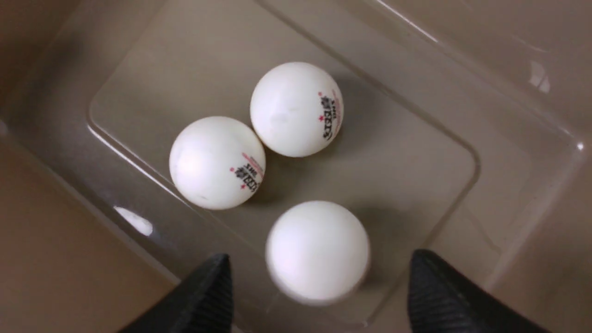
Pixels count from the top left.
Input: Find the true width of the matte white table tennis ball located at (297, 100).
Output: 0.039 meters
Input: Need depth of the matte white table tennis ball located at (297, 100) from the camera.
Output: 0.164 meters
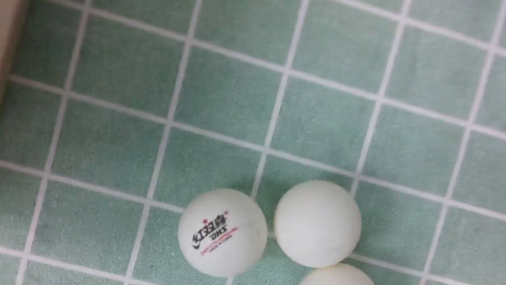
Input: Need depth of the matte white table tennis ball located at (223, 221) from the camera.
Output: 0.213 meters
